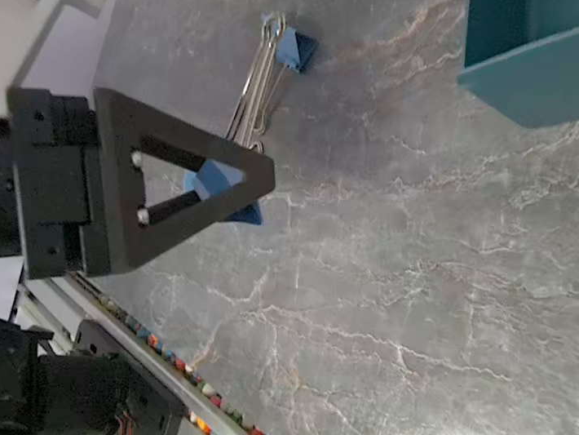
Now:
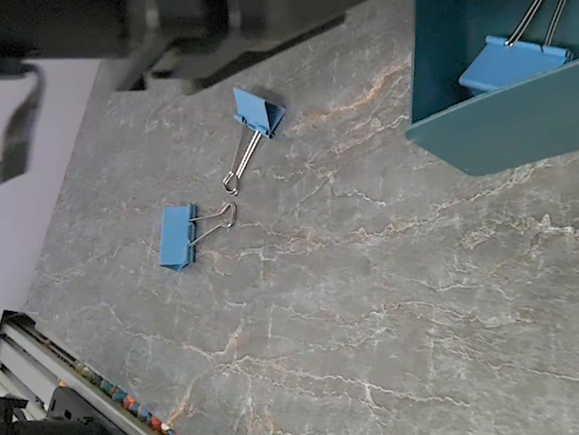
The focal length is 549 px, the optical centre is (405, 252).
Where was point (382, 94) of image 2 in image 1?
[426, 28]
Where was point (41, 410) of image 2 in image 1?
[68, 342]
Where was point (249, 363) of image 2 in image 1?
[275, 313]
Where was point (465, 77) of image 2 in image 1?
[528, 13]
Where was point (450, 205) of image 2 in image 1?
[498, 159]
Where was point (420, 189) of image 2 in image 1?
[466, 139]
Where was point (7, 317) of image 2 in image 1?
hidden
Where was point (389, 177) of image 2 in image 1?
[431, 124]
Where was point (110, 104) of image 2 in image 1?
[132, 26]
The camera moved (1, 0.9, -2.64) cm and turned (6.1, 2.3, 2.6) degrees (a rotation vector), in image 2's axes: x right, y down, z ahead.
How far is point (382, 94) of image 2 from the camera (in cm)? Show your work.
Same point in image 1: (426, 28)
Lens distortion: small, but non-square pixels can throw off triangulation
Estimated depth ≈ 36.8 cm
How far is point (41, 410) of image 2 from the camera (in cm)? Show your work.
Same point in image 1: (68, 342)
Lens distortion: small, but non-square pixels can throw off triangulation
Estimated depth ≈ 56.0 cm
